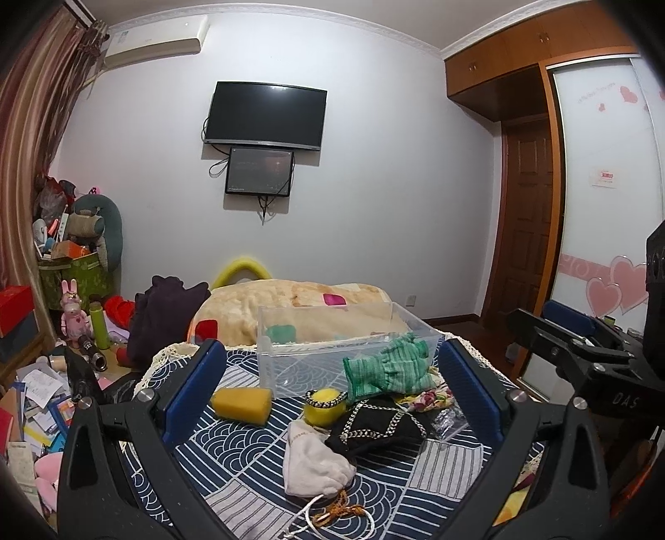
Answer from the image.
Input: Estimate depth: the spot at pixel (270, 82). No need to be exact. Tell me briefly.
Output: 131 cm, roughly.
Input: Estimate depth: the spot at pixel (414, 76). No need to be exact. Tell me briefly.
Output: 155 cm, roughly.
Input: Estimate depth: the spot at pixel (245, 123). No need to be exact. Tell me briefly.
Output: 129 cm, roughly.
